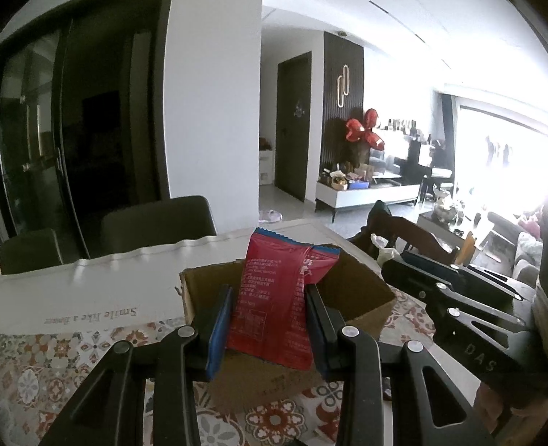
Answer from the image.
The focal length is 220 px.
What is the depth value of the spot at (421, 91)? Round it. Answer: 285 centimeters
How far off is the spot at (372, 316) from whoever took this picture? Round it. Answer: 21 centimeters
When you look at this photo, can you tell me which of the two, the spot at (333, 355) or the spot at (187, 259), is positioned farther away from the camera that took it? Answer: the spot at (187, 259)
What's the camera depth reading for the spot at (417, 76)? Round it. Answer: 271 centimeters
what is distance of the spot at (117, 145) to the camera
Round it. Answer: 114 centimeters
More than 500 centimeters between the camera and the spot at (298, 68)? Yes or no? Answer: no
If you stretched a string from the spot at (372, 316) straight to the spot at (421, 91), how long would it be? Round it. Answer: 446 centimeters
